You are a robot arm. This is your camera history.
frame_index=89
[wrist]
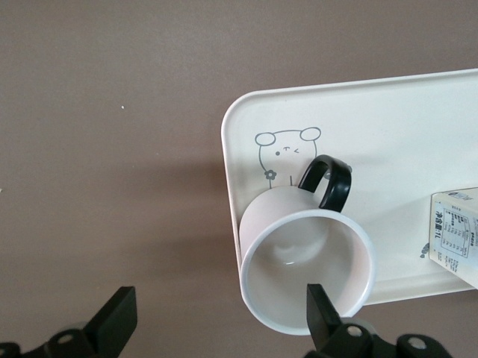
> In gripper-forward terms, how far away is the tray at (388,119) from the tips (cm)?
10.6 centimeters
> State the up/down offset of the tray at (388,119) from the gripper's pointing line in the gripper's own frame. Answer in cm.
up by 11.0 centimeters
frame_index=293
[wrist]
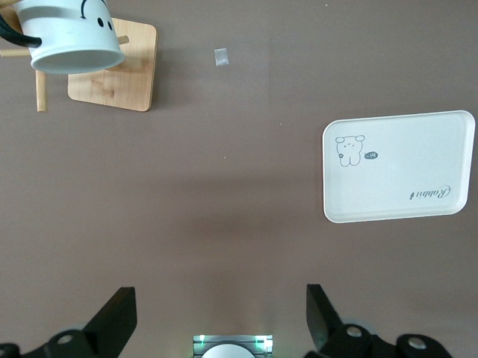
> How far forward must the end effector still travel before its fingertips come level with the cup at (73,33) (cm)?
13.6 centimeters
